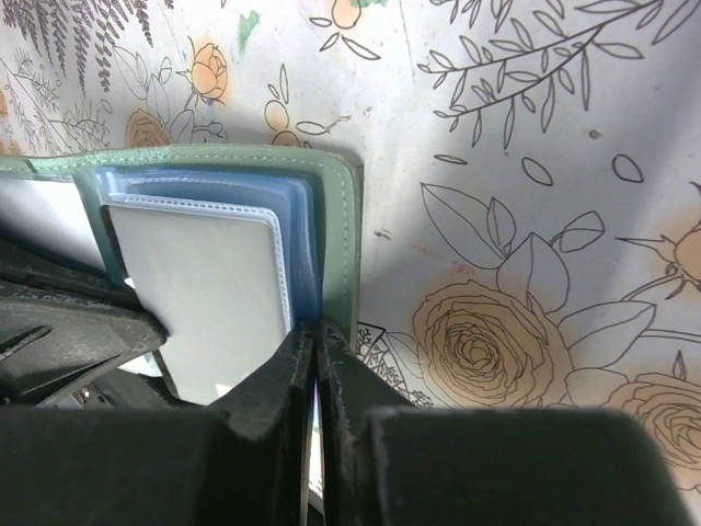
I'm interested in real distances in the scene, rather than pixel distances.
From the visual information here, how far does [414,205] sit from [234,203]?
45 millimetres

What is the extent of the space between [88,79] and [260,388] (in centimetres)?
18.0

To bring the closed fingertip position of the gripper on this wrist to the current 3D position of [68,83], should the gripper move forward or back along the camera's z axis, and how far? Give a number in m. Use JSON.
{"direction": "forward", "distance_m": 0.063}

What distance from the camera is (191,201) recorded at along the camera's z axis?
12.2 centimetres

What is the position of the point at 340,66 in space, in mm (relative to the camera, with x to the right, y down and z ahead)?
(-3, -48, 117)

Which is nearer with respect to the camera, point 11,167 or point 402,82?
point 402,82

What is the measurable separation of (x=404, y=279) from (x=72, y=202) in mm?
100

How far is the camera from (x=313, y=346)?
119 mm

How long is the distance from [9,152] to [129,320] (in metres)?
0.239

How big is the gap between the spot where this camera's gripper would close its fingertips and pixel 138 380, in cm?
18.9

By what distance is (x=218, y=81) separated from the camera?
5.75 inches

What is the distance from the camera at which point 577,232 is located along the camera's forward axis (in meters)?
0.096

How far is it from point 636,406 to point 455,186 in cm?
5.9

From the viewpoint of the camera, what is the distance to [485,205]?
4.16 inches

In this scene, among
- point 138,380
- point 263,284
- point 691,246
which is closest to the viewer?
point 691,246

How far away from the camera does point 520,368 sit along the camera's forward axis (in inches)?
4.49

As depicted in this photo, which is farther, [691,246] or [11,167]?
[11,167]

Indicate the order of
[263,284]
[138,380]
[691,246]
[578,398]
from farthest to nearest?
[138,380], [263,284], [578,398], [691,246]

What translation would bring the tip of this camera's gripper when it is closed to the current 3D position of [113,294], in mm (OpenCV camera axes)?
(-67, -10, 1)

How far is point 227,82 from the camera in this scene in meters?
0.144

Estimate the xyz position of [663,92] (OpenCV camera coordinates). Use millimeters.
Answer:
(50, -28, 80)

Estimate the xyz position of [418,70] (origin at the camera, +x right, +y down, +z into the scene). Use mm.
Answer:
(15, -42, 104)

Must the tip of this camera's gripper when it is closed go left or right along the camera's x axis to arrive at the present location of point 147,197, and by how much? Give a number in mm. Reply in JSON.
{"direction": "left", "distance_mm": 45}

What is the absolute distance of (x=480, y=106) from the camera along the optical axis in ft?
0.325

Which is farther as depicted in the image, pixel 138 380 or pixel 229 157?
pixel 138 380

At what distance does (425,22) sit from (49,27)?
192mm

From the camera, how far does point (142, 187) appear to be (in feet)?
0.418
